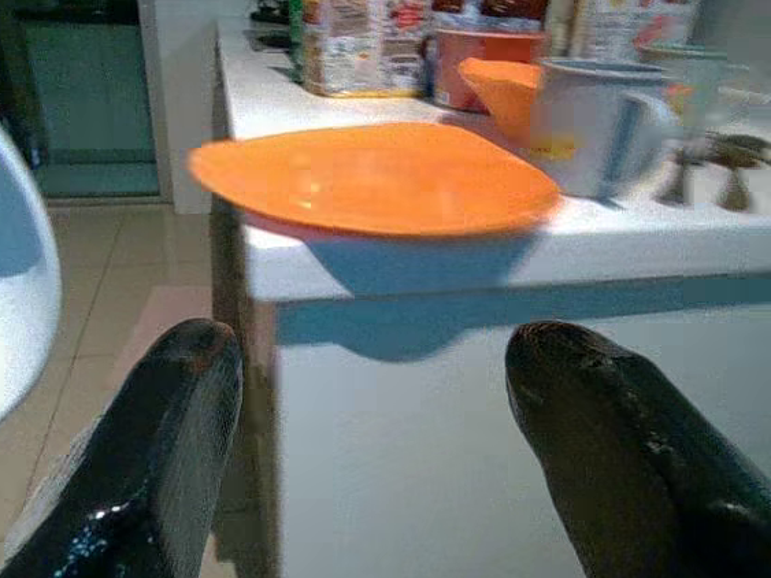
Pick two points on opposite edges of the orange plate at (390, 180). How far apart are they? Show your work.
Actual size: about 20.5 cm
Edges: (199, 180), (551, 180)
Size in pixels = 551 - 199 = 352 px
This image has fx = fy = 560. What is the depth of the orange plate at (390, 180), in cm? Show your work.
Depth = focal length * actual size / size in pixels = 560 * 20.5 / 352 = 32.6 cm
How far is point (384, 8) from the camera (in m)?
0.62
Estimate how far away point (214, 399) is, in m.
0.09
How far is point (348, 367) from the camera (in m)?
0.35
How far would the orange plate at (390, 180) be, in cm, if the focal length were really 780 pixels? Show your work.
Depth = focal length * actual size / size in pixels = 780 * 20.5 / 352 = 45.4 cm
